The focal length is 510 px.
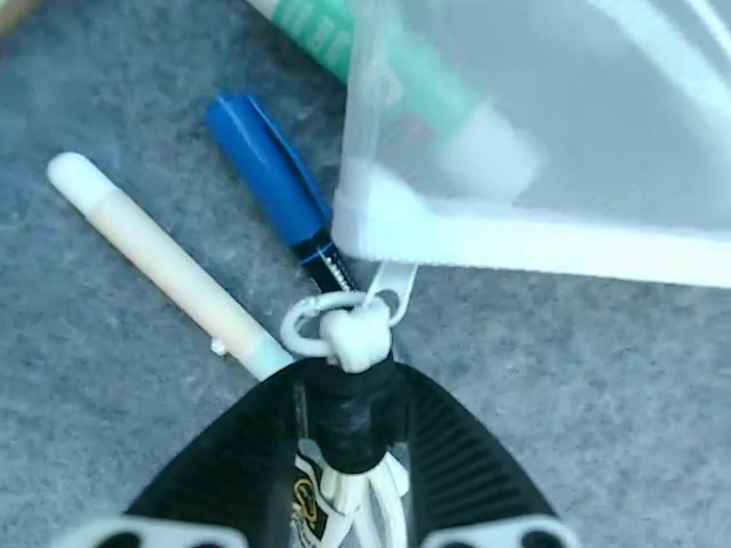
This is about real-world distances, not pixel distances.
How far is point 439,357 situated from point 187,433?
8.7cm

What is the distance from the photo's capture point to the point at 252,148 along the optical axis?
128 mm

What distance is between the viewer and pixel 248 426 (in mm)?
99

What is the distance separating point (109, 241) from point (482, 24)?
4.58 inches

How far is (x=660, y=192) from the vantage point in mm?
141

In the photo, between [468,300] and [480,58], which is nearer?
[480,58]

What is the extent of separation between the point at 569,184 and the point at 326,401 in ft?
0.282

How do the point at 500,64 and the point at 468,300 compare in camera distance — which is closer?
the point at 500,64

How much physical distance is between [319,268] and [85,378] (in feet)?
0.288

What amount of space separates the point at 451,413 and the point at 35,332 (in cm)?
13.2

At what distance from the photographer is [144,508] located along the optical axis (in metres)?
0.078

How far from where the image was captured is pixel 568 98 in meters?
0.132

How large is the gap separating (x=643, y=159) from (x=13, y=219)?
6.87 inches

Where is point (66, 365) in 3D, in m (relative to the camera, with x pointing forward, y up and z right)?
(0.163, -0.029, -0.098)

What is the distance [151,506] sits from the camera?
78 mm

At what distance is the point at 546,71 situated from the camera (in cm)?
12.9

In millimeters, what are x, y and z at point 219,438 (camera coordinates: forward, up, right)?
(95, -30, -29)

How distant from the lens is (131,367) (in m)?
0.163

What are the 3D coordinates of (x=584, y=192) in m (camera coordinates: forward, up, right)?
(0.140, 0.022, 0.055)

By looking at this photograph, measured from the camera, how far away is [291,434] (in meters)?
0.106

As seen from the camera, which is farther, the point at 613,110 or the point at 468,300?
the point at 468,300
